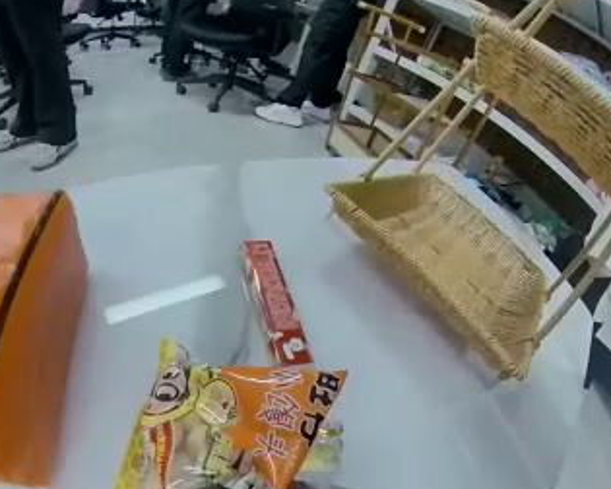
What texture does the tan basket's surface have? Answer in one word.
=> Woven
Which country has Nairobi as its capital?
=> Nairobi is the capital of Kenya.
Ranking point (43, 206) and point (202, 354) by distance from the camera, which comes out farther?
=> Point (202, 354).
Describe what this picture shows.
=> A white table holds a snack bag, a long red package, an orange object and a tiered wicker basket stand, with people and office chairs in the background.
Need to know the nearer one: the basket seen at (464, 255) or point (423, 202).
=> The basket seen at (464, 255).
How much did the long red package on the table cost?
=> Can't tell from the photo.
